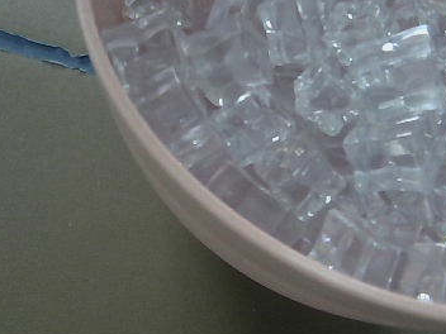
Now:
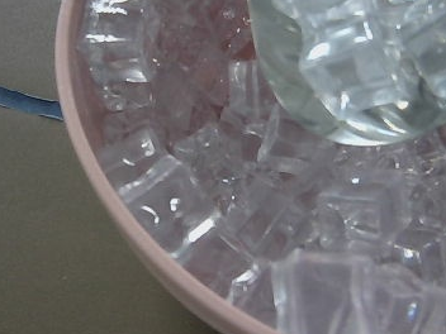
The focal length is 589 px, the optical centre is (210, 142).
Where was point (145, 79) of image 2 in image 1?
moved
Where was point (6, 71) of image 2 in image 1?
[7, 15]
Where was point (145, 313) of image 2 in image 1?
[153, 261]
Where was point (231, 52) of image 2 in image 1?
moved
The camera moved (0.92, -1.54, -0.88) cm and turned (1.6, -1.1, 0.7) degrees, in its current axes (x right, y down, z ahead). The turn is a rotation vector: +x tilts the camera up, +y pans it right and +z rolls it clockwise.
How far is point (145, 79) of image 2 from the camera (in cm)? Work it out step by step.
Same point in image 1: it moved, so can't triangulate
Estimated depth ~ 19.8 cm
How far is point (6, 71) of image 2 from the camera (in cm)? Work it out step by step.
Same point in image 1: (7, 15)
Lens distortion: small
Corrected for the turn = (7, 15) rotated by (-1.6, 1.1, -0.7) degrees = (19, 35)
Disparity in y = 35 - 71 = -36 px
Pixels from centre = 35 - 142 = -107 px
Depth = (focal length * move down - pixels from centre * move ahead) / disparity = (589 * (-1.54) - (-107) * (-0.88)) / (-36) = (-907.06 - 94.16) / (-36) = -1001.22 / (-36) = 27.8 cm
